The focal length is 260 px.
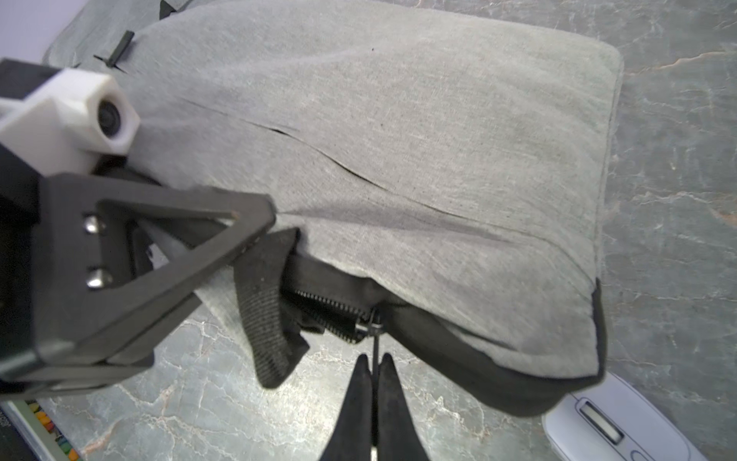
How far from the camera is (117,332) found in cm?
8.6

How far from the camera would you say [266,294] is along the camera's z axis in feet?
0.329

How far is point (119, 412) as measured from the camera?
0.247 meters

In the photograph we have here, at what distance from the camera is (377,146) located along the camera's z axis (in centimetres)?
16.2

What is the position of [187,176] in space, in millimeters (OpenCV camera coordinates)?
(-98, -25, 139)

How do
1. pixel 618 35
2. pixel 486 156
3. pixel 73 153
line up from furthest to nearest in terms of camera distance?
1. pixel 618 35
2. pixel 486 156
3. pixel 73 153

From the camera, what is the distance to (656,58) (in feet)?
0.742

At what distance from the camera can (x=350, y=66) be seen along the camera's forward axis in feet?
0.628

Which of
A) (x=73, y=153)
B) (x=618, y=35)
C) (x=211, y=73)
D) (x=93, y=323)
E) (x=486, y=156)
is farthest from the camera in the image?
(x=618, y=35)

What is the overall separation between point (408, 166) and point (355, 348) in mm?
146

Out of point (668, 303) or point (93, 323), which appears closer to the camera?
point (93, 323)

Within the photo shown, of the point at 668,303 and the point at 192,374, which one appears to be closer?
the point at 668,303

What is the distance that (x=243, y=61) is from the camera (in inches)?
7.75

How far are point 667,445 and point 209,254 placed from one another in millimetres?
279

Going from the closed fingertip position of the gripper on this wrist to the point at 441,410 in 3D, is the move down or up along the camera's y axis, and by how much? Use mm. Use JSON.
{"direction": "down", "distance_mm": 76}

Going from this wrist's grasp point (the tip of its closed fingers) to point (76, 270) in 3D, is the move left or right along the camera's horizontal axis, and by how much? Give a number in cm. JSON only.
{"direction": "left", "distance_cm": 9.8}

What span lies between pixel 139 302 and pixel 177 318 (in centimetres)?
2.0

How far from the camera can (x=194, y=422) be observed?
229 millimetres

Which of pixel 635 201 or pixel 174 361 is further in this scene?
pixel 174 361

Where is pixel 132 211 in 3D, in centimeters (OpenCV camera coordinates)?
(-9.7, -0.6, 10.6)

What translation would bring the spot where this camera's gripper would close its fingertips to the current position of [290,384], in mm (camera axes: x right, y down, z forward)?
(-68, 75, 125)

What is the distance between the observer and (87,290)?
85 mm

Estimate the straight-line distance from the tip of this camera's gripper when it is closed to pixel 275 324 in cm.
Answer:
3.9

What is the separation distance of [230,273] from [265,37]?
0.620ft

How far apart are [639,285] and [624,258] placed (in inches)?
0.75

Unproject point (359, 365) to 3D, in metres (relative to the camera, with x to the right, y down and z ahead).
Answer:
(-0.003, 0.043, 0.085)

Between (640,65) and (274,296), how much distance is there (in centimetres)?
34.4
